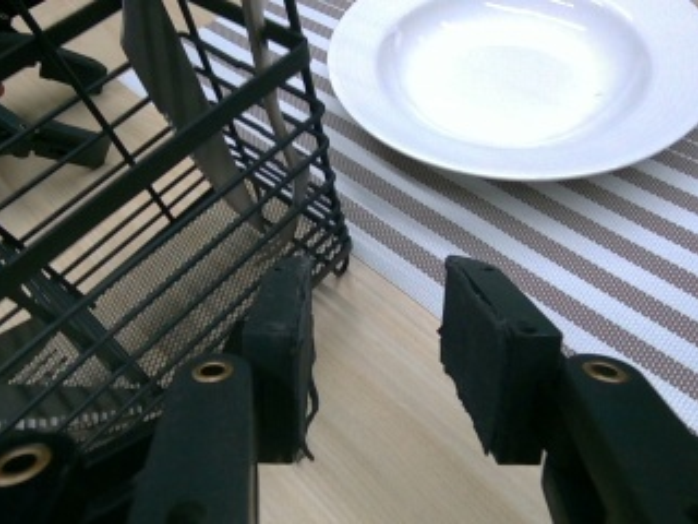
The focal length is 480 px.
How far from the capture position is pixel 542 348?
71 millimetres

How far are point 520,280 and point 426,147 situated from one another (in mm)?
80

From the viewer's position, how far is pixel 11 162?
1.006ft

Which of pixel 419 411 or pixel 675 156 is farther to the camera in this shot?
pixel 675 156

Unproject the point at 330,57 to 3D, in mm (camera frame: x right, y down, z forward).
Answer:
(-11, -121, 279)

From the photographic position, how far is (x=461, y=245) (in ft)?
0.799

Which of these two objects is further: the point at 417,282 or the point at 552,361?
the point at 417,282

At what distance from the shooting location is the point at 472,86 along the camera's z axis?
0.969ft

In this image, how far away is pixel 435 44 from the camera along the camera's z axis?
317 millimetres

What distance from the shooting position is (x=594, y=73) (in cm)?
28.8

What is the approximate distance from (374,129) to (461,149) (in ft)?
0.149

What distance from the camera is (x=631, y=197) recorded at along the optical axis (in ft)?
0.815

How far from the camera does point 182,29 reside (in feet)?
1.249

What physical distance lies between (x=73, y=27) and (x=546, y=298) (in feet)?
0.710

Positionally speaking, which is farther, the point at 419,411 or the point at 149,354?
the point at 149,354

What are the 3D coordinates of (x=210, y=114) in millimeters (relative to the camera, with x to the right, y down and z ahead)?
(-34, -36, 115)

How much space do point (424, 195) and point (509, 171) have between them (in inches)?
2.10

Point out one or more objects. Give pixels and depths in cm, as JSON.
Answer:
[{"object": "flat blade", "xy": [164, 75], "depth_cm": 17.1}, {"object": "plate", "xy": [531, 75], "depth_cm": 29.6}]
